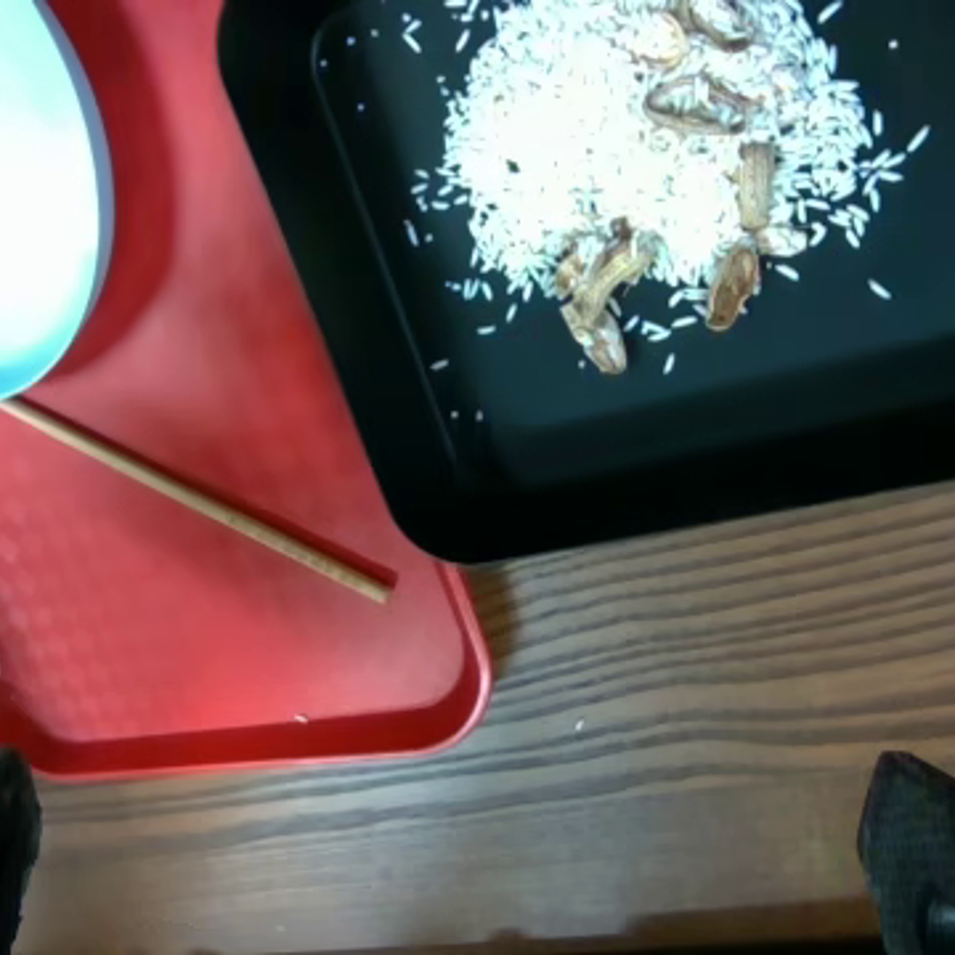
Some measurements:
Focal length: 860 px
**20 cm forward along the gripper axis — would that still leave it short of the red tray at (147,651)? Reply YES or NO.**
YES

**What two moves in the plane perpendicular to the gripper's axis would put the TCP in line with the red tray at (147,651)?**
left: 14.3 cm / down: 17.1 cm

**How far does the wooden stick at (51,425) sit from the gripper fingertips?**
32.2 cm

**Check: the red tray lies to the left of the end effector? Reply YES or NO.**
YES

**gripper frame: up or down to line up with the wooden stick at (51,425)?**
down

